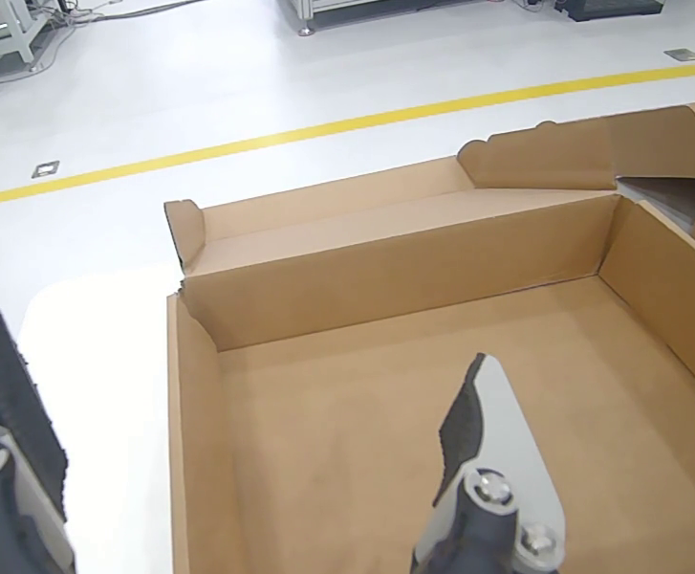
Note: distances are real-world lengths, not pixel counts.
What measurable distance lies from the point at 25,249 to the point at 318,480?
1751mm

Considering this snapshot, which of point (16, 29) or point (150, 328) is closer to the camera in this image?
point (150, 328)

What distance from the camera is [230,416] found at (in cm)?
29.2

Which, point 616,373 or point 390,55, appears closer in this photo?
point 616,373

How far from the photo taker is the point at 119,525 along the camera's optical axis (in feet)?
0.788

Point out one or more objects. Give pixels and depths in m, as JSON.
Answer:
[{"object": "brown cardboard box", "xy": [597, 362], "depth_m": 0.331}]

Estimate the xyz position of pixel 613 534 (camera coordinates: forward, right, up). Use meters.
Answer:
(0.252, 0.137, -0.127)

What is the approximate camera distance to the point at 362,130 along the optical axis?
2.058 meters

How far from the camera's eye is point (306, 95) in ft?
7.665

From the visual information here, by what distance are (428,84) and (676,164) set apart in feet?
6.951

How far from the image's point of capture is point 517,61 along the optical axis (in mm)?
2471

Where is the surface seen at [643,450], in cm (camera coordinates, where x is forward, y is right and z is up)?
(28.6, 16.6, -9.2)

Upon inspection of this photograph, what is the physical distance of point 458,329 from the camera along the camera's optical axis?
35.1 cm

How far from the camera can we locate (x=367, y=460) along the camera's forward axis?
275mm

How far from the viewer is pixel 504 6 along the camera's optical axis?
302.3 centimetres

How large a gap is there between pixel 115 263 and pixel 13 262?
0.421m

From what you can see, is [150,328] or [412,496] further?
[150,328]

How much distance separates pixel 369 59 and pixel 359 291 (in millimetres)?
2527
